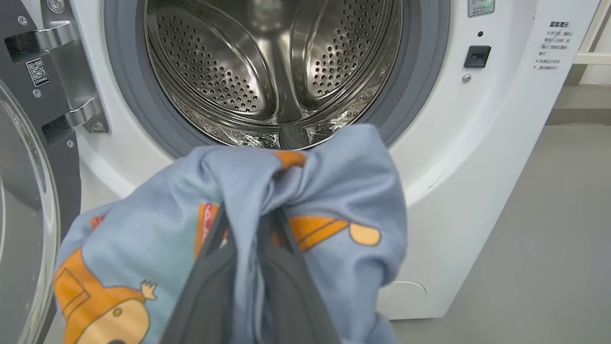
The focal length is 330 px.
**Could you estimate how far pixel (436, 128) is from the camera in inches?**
14.7

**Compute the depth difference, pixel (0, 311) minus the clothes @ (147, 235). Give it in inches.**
3.9

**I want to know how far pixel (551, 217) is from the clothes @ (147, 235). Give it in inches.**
37.7

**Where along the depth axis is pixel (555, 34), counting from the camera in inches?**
12.2

